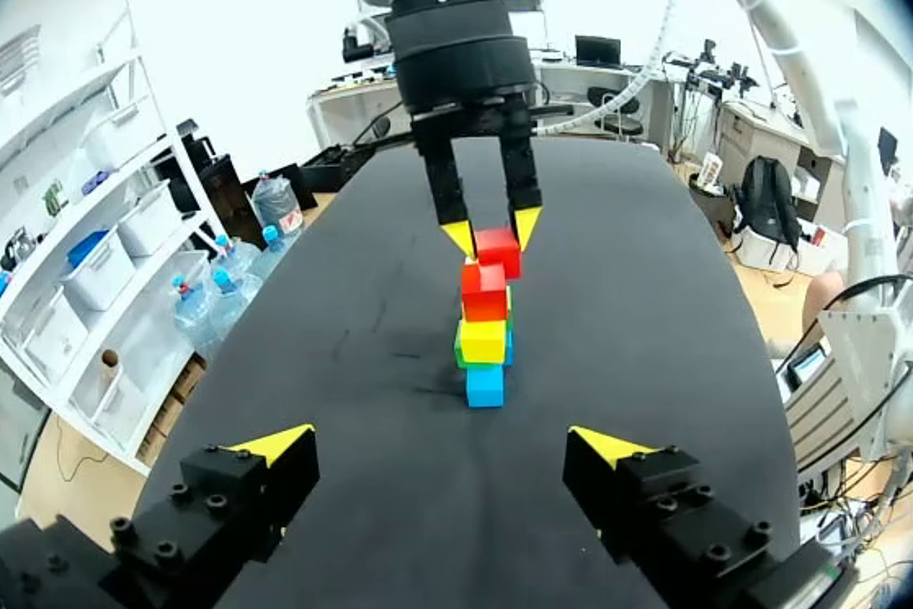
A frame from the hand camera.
the yellow cube at <482, 338> grasp width (mm) ... 31
